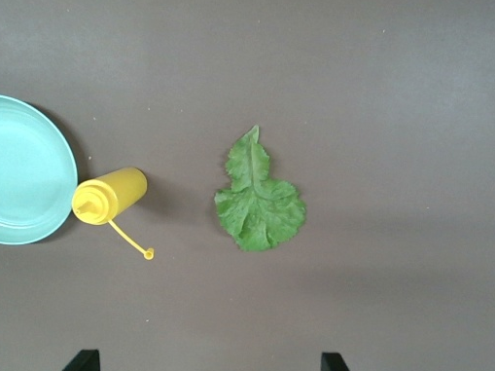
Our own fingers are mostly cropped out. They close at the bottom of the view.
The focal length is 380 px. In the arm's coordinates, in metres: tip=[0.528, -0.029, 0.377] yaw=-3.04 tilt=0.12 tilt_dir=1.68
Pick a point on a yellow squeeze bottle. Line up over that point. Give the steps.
Yellow squeeze bottle: pixel (101, 198)
Spot straight below the gripper: (228, 204)
Error right in the image ~ -0.124 m
Error up in the image ~ 0.034 m
Image right, in the arm's axes = (cos(yaw), sin(yaw)) = (cos(-3.04), sin(-3.04)) = (-0.995, -0.101)
Image up, in the arm's axes = (-sin(yaw), cos(yaw)) = (0.101, -0.995)
Move = error right * image right + error up * image up = -0.124 * (-0.995, -0.101) + 0.034 * (0.101, -0.995) = (0.127, -0.021) m
Goal = tip + move = (0.528, -0.029) + (0.127, -0.021) = (0.655, -0.050) m
Distance to move = sqrt(0.127**2 + (-0.021)**2) = 0.129 m
Lined up to begin with (within 0.02 m)? 0.129 >= 0.02, so no
